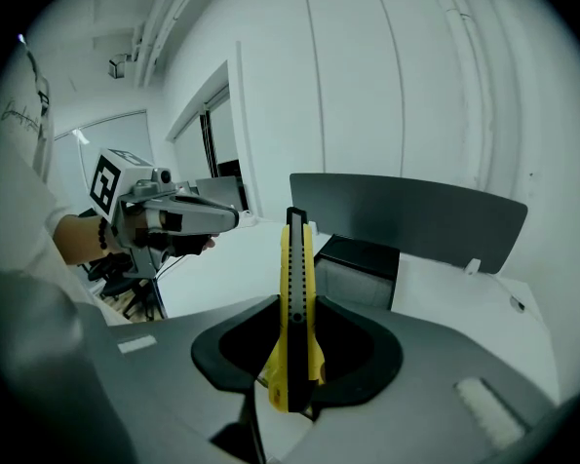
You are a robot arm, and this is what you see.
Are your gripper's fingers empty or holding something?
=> Holding something
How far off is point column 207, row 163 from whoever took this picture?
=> 144.7 cm
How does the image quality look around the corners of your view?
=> The corners are dark and the view is strongly curved, as if through a fisheye lens.
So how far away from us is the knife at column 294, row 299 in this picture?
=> 11.0 cm
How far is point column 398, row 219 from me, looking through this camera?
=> 37.8 cm
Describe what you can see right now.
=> A yellow and black utility knife is held between black gripper fingers above a white desk with a dark grey divider, while a person's hand on the left holds another gripper device with a marker cube on it.
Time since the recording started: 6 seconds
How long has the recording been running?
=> It has been running for 6 seconds.
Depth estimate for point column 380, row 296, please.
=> 25.6 cm
